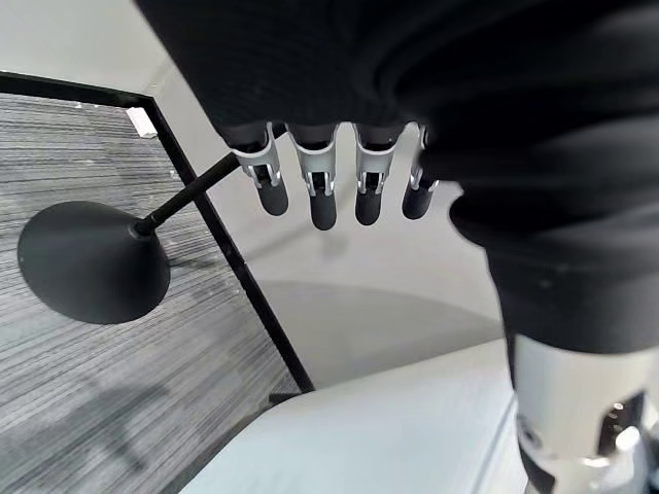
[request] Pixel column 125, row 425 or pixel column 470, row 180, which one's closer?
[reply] Should be pixel column 470, row 180.
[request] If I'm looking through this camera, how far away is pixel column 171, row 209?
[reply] I'd say 0.610m.
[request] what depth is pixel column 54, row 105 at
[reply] Approximately 0.701m.
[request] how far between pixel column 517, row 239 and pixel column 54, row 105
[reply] roughly 0.976m
